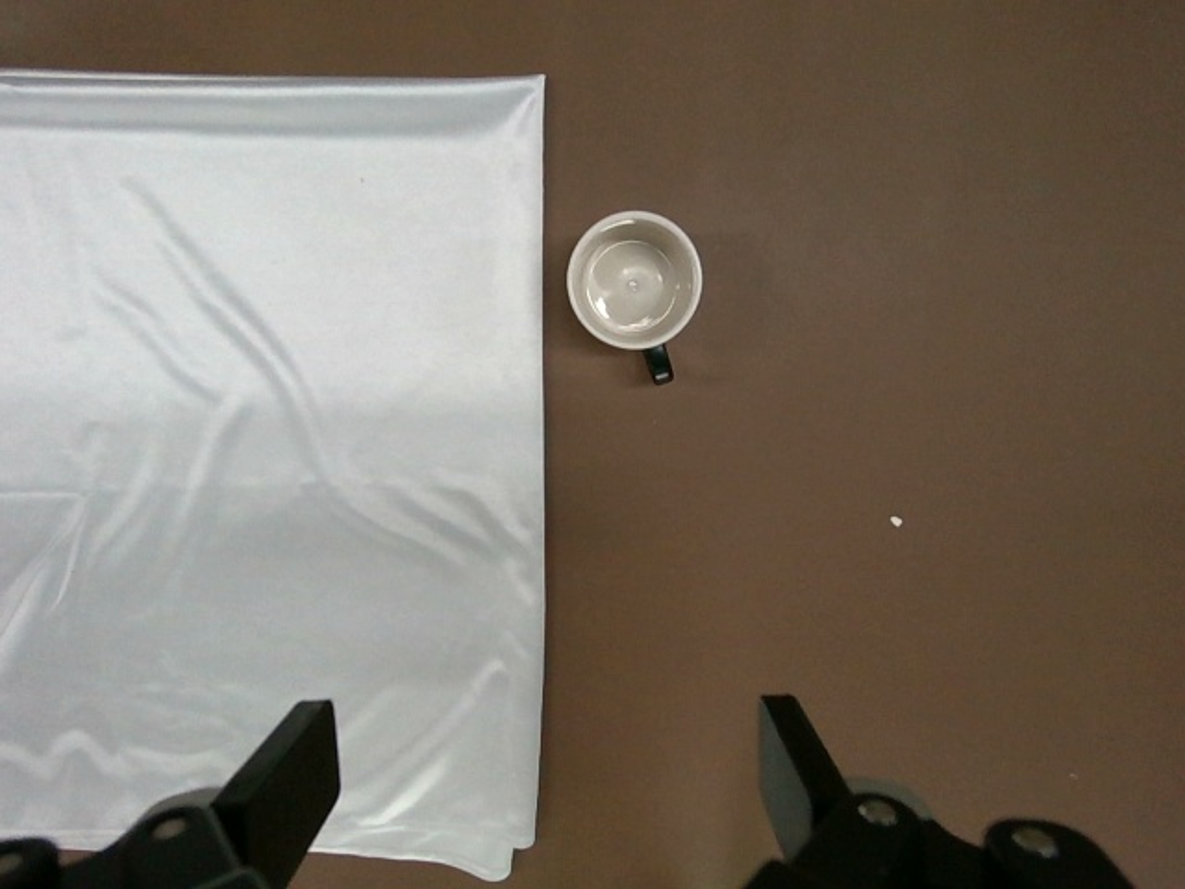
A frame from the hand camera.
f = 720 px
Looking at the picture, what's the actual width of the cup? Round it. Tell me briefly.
About 10 cm.
